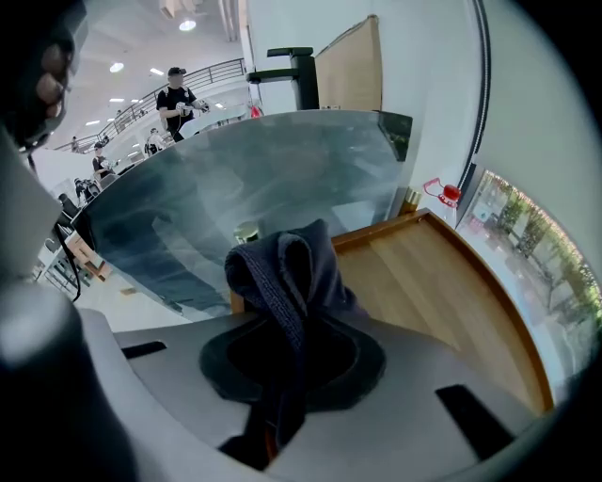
**I need the actual distance from the spot at [250, 208] to the spot at [421, 172], not the on-screen one. Roughly is fine.**
28 centimeters

**Give me the depth of the spot at [421, 172]. Roughly is fine.**
19 centimeters

**Estimate the true distance between the spot at [345, 329] and the spot at [386, 189]. Roughly is fine.**
20 centimeters

**distance the spot at [282, 277] and the spot at [350, 333]
Roughly is fine.**
5 centimeters

**quick q: the spot at [229, 132] under 6 centimeters from the cam? Return a boolean.**
false

